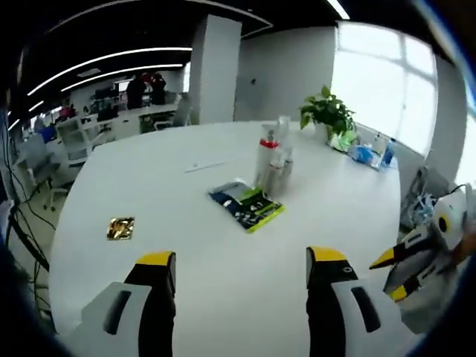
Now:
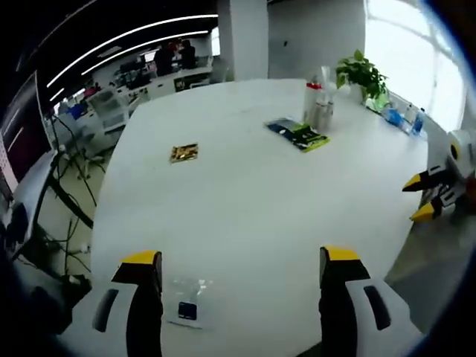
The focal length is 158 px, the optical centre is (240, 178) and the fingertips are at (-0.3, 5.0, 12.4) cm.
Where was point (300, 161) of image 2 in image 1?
[242, 245]
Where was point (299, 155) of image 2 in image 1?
[242, 237]
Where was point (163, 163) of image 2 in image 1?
[101, 239]
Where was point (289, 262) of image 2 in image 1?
out of view
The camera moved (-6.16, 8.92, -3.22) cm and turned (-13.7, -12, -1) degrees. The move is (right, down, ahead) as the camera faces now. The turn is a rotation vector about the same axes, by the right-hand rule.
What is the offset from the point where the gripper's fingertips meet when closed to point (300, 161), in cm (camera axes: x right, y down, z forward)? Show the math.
Same point in image 1: (242, 245)
Lens distortion: too large to triangulate
Estimated depth ~ 30.1 cm
Right of the camera ~ 12.0 cm
Down from the camera ~ -3.4 cm
From the fingertips = (right, down, depth) - fingertips = (12.0, -3.4, 30.1) - (-0.3, 5.0, 12.4) = (12.3, -8.4, 17.7) cm
Between the fingers? no
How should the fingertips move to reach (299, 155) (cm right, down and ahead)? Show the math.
Same point in image 1: (242, 237)
Lens distortion: too large to triangulate
Estimated depth ~ 31.5 cm
Right of the camera ~ 12.4 cm
Down from the camera ~ -4.8 cm
From the fingertips = (right, down, depth) - fingertips = (12.4, -4.8, 31.5) - (-0.3, 5.0, 12.4) = (12.7, -9.8, 19.1) cm
Between the fingers? no
